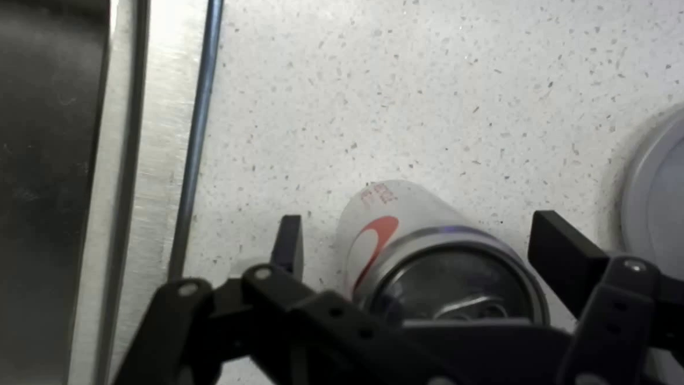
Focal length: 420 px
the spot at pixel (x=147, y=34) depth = 19.6 cm.
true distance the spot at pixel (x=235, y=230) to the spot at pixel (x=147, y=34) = 10.2 cm.
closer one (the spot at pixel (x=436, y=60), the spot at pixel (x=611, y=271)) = The spot at pixel (x=611, y=271).
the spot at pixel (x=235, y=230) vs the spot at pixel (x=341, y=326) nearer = The spot at pixel (x=341, y=326).
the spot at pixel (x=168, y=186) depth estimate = 20.8 cm.
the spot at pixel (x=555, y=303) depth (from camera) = 23.6 cm.
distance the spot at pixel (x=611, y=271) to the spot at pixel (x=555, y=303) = 14.0 cm.
